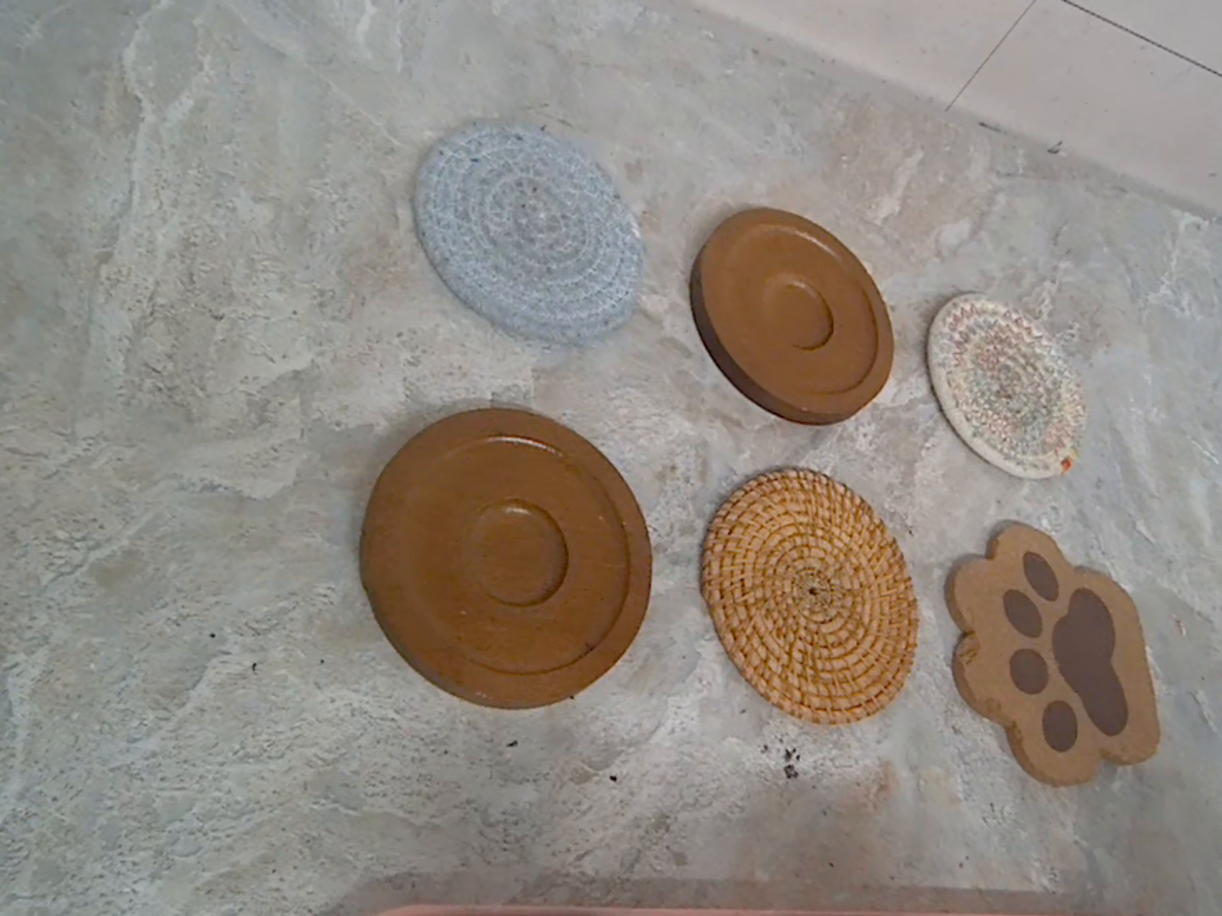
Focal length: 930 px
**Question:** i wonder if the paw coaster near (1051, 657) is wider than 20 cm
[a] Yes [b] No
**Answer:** [b]

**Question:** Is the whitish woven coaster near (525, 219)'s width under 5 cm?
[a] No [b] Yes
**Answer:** [a]

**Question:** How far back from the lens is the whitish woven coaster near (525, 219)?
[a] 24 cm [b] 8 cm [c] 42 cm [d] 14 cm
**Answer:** [c]

